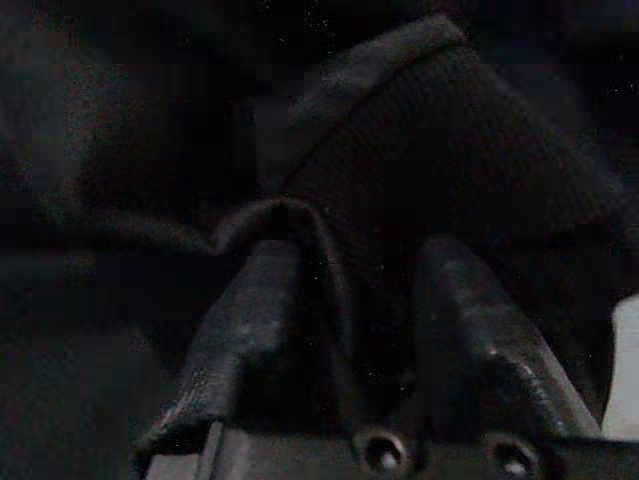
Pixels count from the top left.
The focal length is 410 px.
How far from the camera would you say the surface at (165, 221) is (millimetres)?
roughly 84 mm
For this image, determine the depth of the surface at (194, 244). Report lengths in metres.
roughly 0.084 m
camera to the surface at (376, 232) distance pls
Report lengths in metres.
roughly 0.092 m
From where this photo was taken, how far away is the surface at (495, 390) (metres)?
roughly 0.057 m
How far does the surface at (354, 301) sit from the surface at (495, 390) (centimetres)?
roughly 3.5 cm
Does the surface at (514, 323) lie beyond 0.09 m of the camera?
no
